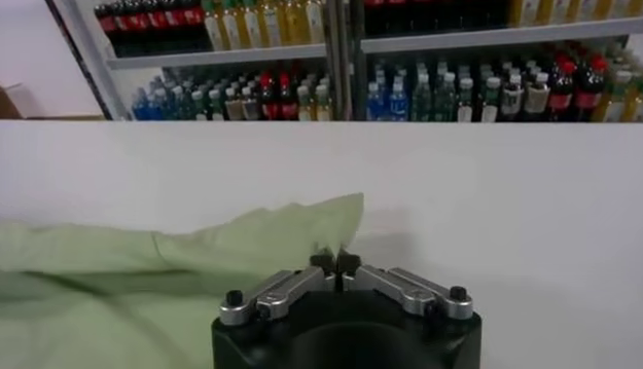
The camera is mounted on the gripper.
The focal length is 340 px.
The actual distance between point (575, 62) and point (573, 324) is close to 1.15 m.
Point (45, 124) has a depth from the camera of 0.60 m.
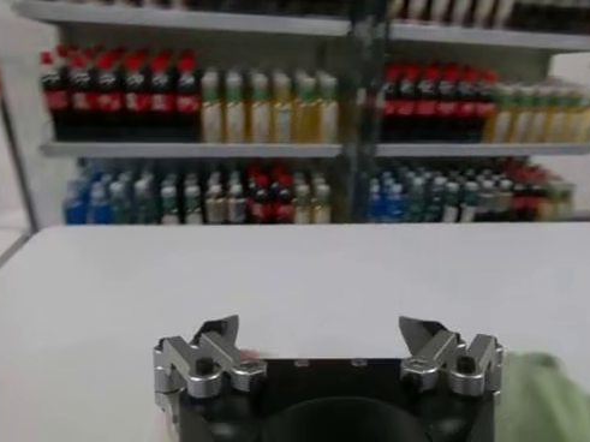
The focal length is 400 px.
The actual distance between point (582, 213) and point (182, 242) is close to 2.53 m.
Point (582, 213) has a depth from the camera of 2.28 m.
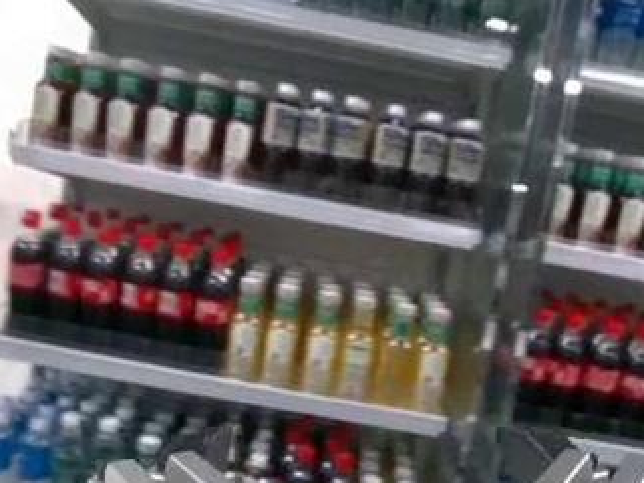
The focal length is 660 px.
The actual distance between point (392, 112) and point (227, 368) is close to 0.57 m.
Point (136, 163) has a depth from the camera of 1.24 m.
